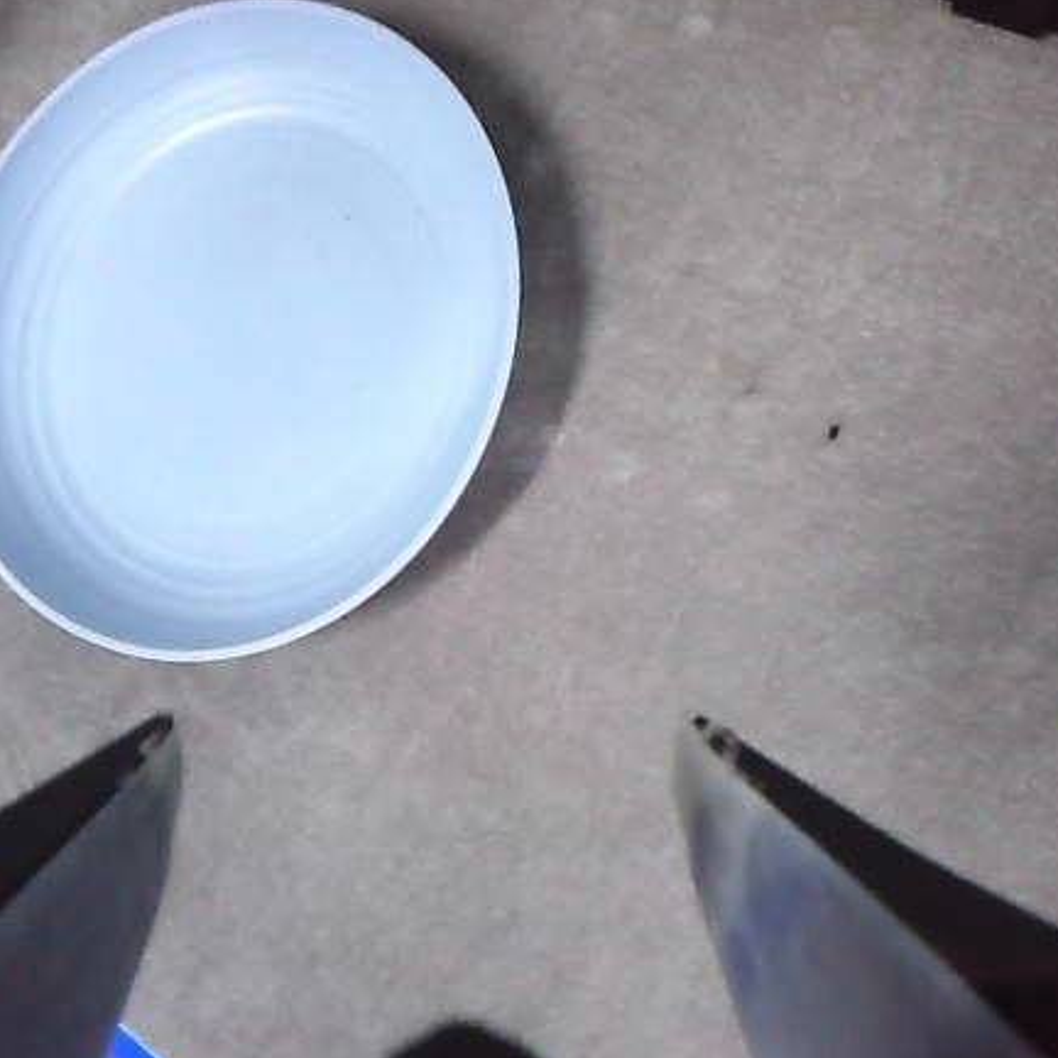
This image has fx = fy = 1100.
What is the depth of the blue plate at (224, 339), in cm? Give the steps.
True size ≈ 19.9 cm
Edges: (76, 629), (378, 25)
Size in pixels = sqrt((378 - 76)^2 + (629 - 25)^2) = 675 px
Depth = focal length * true size / size in pixels = 1100 * 19.9 / 675 = 32.4 cm
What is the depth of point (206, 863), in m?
0.338
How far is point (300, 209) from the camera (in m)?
0.349
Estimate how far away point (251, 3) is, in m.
0.336
